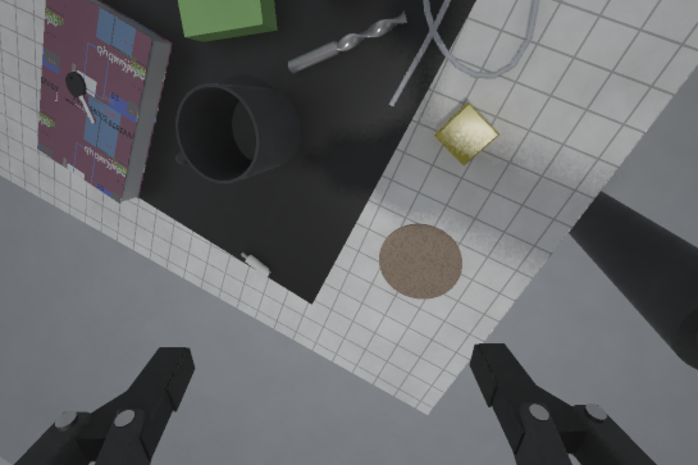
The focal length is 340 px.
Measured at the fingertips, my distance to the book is 445 millimetres.
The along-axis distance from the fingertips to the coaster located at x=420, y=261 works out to 242 millimetres.
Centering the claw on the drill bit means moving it 13 millimetres right and 102 millimetres up.
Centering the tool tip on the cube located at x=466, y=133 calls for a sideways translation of 118 millimetres right.
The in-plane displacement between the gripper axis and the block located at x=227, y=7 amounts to 100 millimetres left and 134 millimetres up.
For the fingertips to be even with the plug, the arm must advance 297 millimetres.
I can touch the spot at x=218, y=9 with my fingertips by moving 110 millimetres left, 132 millimetres up and 314 millimetres forward.
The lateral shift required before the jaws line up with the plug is 99 millimetres left.
